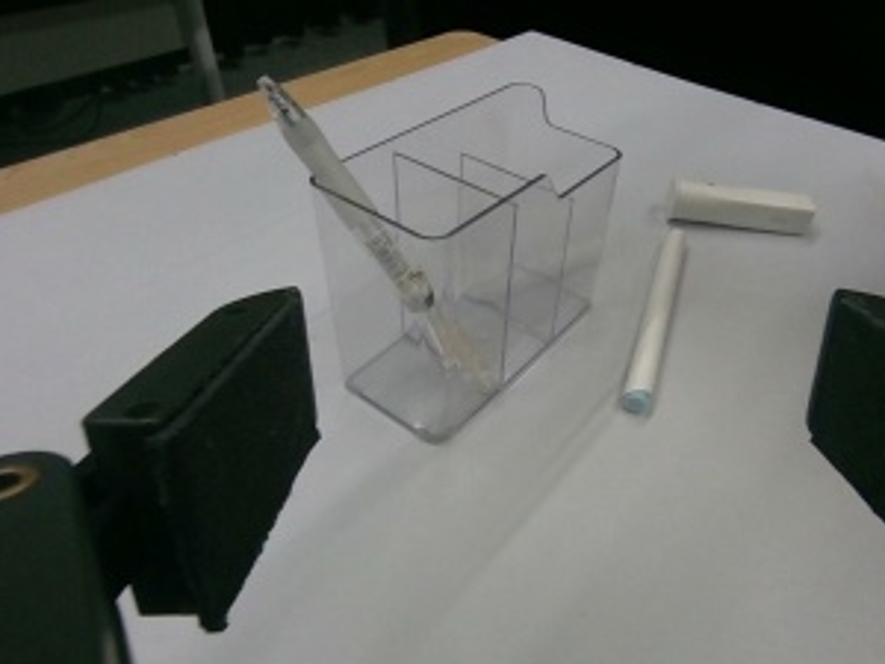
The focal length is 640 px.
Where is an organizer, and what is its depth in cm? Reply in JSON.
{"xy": [482, 243], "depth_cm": 22.0}
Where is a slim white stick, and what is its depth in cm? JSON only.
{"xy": [662, 299], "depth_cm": 33.3}
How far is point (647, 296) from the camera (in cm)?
34.0
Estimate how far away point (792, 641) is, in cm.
21.7
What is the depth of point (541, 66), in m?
0.601
